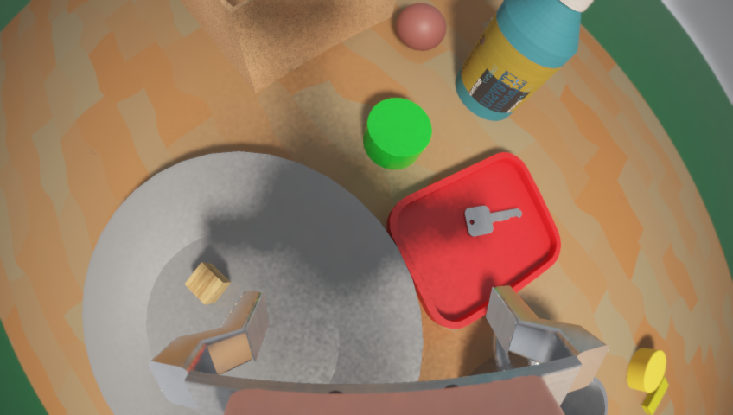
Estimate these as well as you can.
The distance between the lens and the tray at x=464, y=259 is 21.9 centimetres.
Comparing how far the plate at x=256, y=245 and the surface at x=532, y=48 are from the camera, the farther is the plate at x=256, y=245.
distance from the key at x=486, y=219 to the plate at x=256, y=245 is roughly 16.3 centimetres
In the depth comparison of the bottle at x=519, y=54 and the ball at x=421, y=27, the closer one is the bottle.
